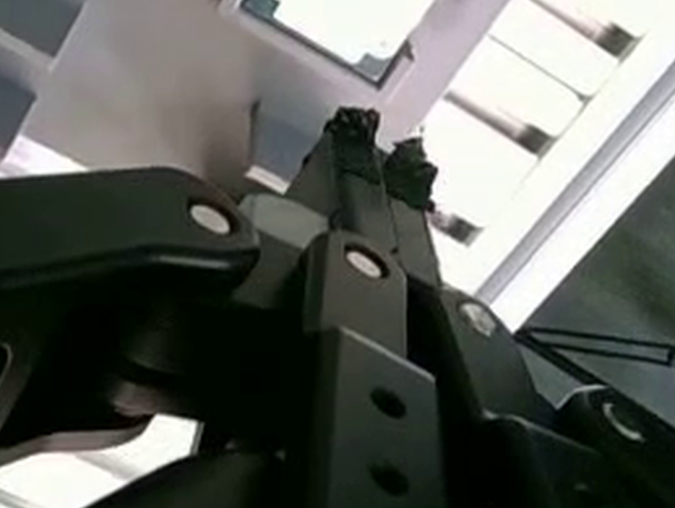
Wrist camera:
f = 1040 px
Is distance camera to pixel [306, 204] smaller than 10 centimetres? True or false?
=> false
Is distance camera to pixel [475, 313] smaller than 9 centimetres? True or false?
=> false
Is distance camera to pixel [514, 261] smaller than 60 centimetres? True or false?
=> true
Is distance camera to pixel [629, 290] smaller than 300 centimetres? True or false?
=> true
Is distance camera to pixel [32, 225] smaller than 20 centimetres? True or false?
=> true
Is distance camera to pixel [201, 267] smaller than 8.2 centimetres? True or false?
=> false
